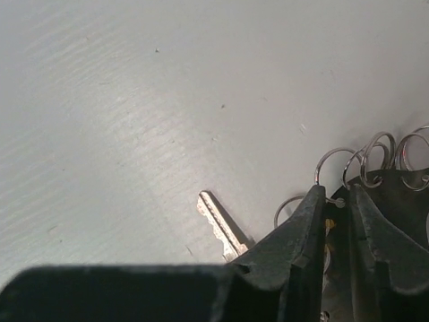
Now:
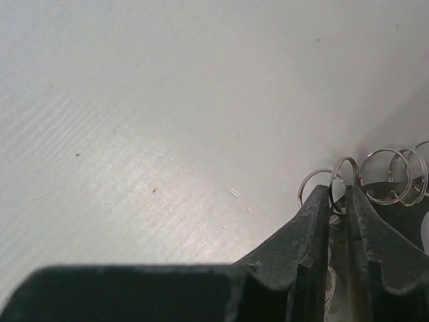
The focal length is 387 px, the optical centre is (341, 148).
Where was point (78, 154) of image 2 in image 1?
[157, 50]
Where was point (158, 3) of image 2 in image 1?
out of view
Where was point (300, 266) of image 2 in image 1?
on the gripper
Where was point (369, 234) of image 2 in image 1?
on the gripper
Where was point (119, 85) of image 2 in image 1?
out of view
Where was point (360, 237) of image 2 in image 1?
on the gripper
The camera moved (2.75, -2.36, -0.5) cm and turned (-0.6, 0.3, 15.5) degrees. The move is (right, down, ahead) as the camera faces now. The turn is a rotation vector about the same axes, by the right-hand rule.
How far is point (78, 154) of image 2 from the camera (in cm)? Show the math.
Same point in image 1: (157, 50)
Lens distortion: small
With the camera's turn undone = (157, 50) rotated by (0.6, -0.3, -15.5) degrees = (134, 99)
Parallax in x = 134 - 78 = 56 px
Pixels from centre = 134 - 341 = -207 px
Depth = (focal length × move right - pixels from centre × move ahead) / parallax = (387 × 2.75 - (-207) × (-0.5)) / 56 = (1064.25 - 103.5) / 56 = 960.75 / 56 = 17.2 cm
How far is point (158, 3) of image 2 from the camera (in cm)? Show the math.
Same point in image 1: out of view, so can't triangulate
Estimated depth ≈ 16.3 cm
